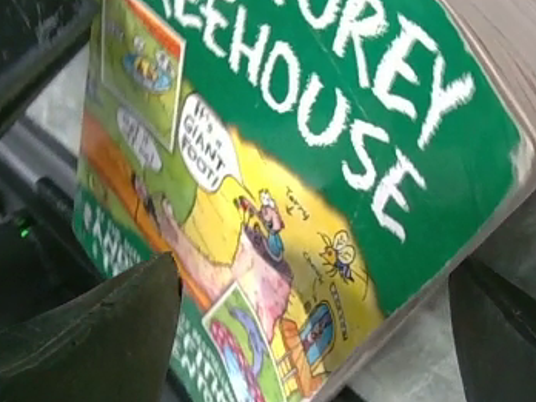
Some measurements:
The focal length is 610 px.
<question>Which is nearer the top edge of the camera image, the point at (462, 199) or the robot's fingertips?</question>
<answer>The point at (462, 199) is nearer the top of the camera image than the robot's fingertips.</answer>
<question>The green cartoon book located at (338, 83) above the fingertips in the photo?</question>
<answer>Yes.</answer>
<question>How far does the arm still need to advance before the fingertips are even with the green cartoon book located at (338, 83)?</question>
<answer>Around 1.0 cm forward.</answer>
